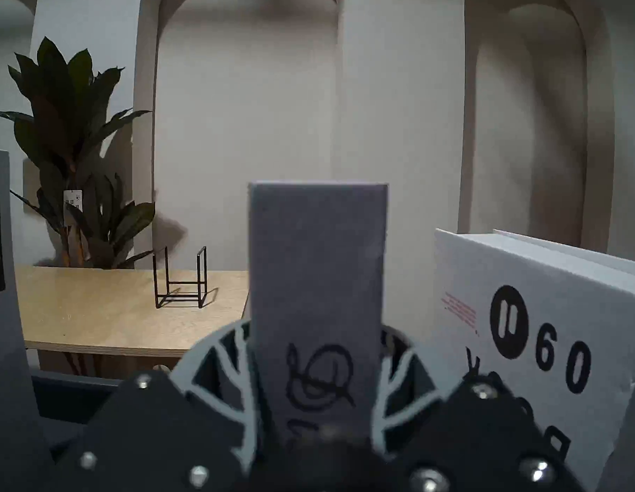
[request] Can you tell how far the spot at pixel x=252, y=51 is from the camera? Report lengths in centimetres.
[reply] Around 137.5 centimetres.
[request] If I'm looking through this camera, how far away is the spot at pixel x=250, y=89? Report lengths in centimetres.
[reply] Around 140.3 centimetres.
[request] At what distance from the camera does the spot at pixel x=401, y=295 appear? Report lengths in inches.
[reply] Around 55.0 inches.
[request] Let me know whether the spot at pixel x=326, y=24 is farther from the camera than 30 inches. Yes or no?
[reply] Yes.
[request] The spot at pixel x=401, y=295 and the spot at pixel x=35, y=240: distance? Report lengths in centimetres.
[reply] Around 152.0 centimetres.
